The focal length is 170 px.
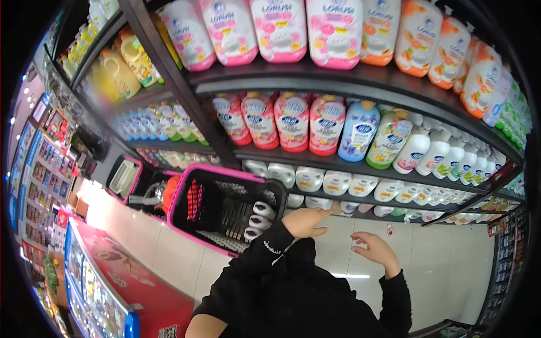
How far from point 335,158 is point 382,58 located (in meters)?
0.39

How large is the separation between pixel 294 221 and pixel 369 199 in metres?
0.69

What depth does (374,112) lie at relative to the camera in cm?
38.5

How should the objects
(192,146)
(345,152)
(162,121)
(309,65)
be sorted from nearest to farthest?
(309,65)
(345,152)
(162,121)
(192,146)

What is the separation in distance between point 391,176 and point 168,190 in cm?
120.1

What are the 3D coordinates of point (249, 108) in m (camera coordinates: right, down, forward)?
(-0.065, -0.180, 0.470)

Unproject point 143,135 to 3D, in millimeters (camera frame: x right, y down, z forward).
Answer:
(-730, -206, 768)

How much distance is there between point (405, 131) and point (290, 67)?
345 mm

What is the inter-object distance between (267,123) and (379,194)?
2.158 ft

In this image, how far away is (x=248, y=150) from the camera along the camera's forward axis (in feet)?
2.24

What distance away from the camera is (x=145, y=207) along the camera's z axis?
103.7cm

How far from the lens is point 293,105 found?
428 millimetres

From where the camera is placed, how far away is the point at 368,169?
23.26 inches

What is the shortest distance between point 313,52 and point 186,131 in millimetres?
591

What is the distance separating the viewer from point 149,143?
2.839ft

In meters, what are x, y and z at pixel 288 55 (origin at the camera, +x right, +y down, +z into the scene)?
(0.035, -0.245, 0.305)

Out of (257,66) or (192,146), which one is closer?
(257,66)

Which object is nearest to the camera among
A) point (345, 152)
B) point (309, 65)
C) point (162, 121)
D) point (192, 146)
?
point (309, 65)

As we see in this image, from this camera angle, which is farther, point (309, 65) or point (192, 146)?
point (192, 146)

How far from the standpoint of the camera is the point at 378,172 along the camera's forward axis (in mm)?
580

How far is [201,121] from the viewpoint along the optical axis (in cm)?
52.5

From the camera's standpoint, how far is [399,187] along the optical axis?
65.8 cm
